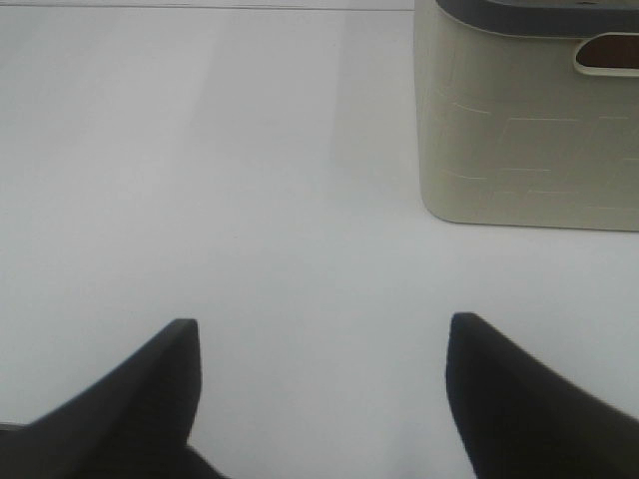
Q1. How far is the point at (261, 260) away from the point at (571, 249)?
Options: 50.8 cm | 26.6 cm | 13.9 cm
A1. 26.6 cm

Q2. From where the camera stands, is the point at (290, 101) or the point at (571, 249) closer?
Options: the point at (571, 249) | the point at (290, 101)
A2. the point at (571, 249)

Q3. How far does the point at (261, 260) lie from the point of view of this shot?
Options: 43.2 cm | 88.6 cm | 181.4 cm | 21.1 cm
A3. 43.2 cm

